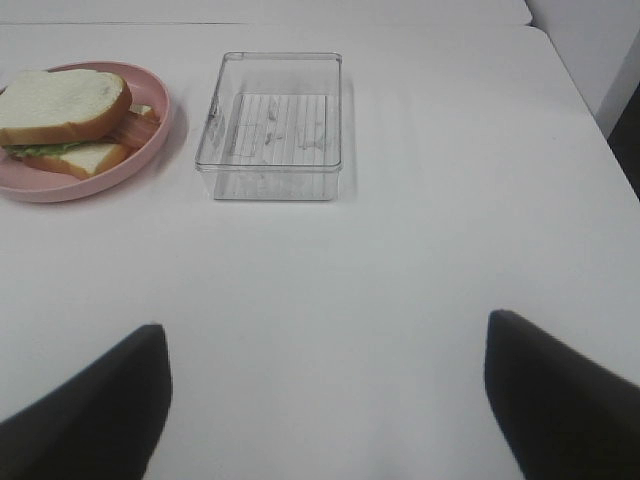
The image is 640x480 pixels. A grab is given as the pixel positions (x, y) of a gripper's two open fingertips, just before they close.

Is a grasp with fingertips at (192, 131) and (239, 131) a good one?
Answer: Yes

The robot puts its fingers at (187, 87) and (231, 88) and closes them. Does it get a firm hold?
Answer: No

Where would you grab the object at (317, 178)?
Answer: [[201, 114], [238, 120]]

